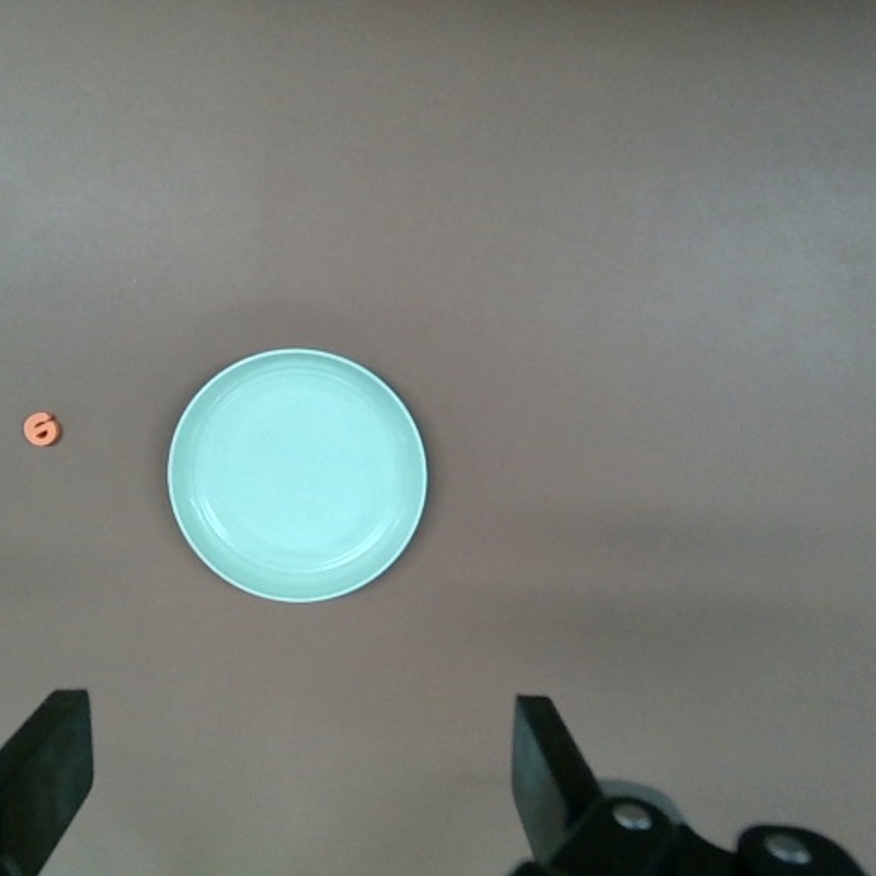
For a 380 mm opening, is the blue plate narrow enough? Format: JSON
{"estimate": true}
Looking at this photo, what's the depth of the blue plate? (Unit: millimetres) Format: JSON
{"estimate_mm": 570}
